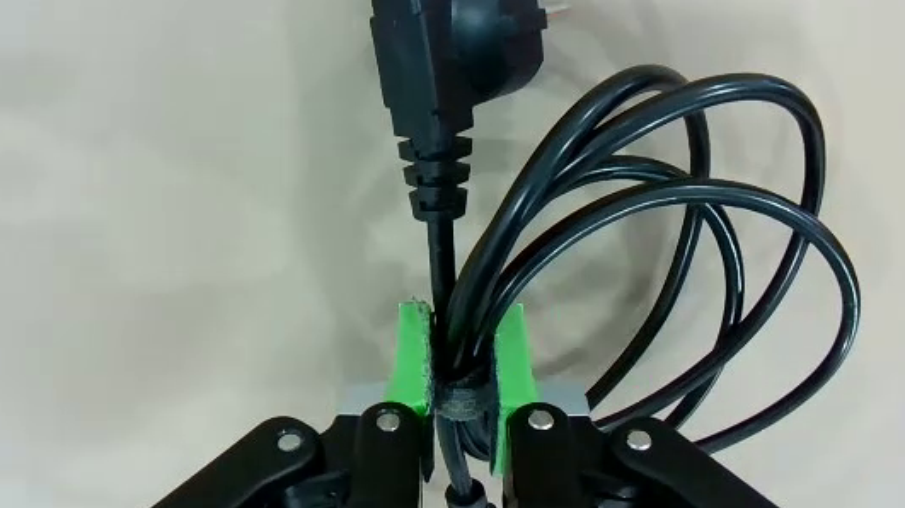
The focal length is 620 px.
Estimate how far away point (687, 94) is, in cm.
12.6
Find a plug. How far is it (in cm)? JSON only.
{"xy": [459, 21], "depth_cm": 12.1}
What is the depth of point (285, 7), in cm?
15.9
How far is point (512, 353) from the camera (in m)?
0.125
